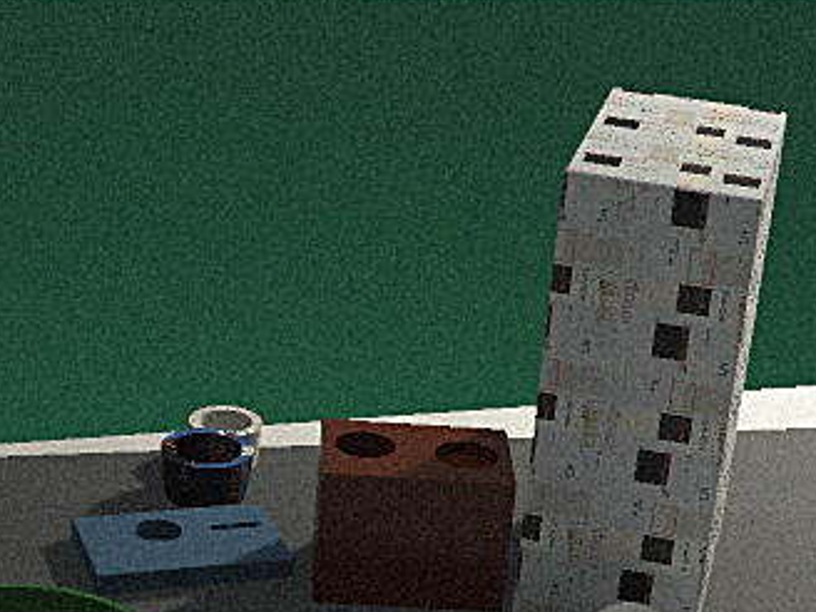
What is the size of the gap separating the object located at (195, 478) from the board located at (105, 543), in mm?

11 mm.

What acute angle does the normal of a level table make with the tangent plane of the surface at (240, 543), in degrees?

89 degrees.

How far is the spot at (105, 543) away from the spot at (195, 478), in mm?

62 mm.

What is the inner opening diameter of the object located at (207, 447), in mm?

32 mm.

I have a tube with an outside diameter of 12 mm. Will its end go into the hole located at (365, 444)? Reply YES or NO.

YES.

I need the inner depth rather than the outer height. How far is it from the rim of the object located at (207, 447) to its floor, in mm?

19 mm.

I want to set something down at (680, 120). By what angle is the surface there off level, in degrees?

0 degrees.

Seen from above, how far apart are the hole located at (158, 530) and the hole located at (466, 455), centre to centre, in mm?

128 mm.

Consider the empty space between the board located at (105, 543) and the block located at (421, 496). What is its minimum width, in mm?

8 mm.

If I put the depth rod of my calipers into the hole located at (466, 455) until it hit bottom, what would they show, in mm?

6 mm.

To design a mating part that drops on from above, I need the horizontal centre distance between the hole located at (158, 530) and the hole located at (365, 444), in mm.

86 mm.

